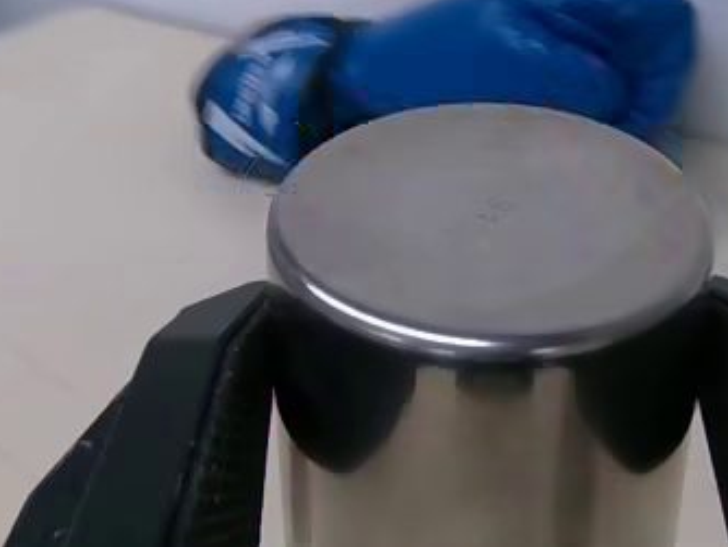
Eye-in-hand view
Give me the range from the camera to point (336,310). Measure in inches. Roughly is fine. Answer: approx. 3 in
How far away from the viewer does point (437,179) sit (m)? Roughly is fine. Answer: approx. 0.10 m
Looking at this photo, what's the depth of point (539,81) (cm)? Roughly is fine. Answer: approx. 46 cm
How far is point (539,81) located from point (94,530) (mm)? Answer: approx. 435 mm
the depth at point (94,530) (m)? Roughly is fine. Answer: approx. 0.06 m
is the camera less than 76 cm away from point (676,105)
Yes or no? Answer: yes
